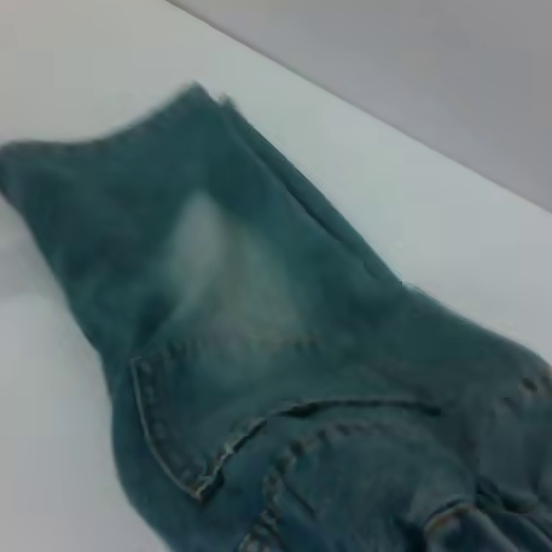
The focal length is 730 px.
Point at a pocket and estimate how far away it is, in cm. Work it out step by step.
Position in the image: (208, 394)
Edge pixels: (147, 437), (357, 356)
Size in pixels = √((357 − 147)² + (437 − 356)²) = 225 px
True size ≈ 11.5 cm
Distance from the camera = focal length × true size / size in pixels = 730 × 11.5 / 225 = 37.3 cm
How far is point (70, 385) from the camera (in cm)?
39.4
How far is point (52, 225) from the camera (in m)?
0.456
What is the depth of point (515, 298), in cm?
39.8
